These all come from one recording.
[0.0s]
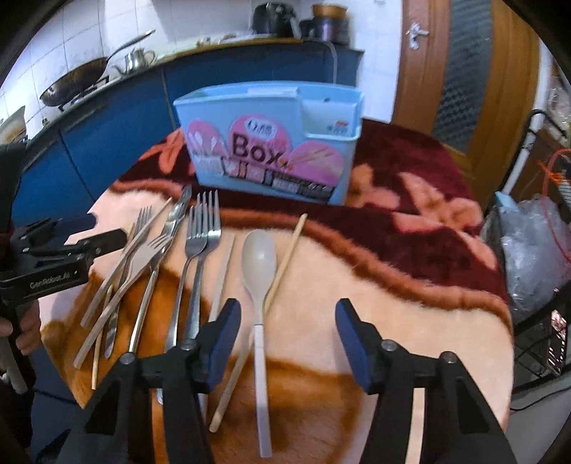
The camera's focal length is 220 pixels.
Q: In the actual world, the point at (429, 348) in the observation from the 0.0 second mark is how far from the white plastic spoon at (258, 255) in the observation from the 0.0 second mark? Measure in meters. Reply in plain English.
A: I'd say 0.151 meters.
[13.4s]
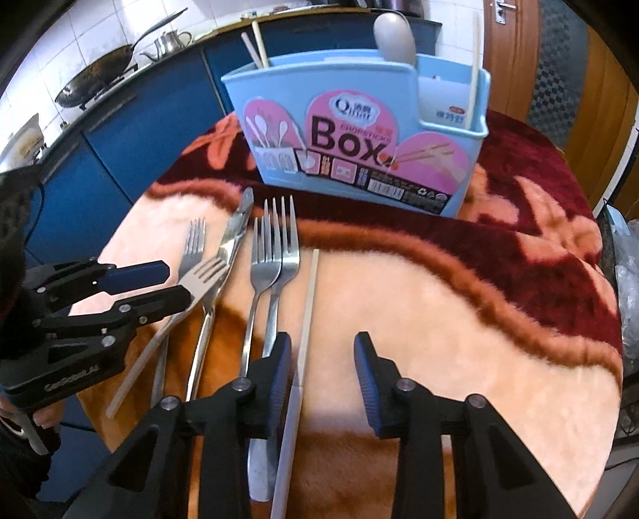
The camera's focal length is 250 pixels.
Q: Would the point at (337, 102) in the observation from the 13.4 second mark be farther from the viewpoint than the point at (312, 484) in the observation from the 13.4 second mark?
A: Yes
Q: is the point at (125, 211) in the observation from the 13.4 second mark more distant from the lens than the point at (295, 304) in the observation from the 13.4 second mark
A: Yes
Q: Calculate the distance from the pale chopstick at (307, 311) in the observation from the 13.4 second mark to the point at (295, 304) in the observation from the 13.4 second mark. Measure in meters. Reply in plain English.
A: Straight line: 0.010 meters.
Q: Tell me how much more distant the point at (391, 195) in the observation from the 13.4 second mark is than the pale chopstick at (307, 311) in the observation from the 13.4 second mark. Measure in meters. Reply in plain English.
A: Something like 0.029 meters.
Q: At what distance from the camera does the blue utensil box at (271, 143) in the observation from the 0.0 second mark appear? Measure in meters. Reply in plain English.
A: Estimated at 0.179 meters.
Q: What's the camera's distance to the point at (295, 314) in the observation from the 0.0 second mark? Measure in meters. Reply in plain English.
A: Looks like 0.148 meters.
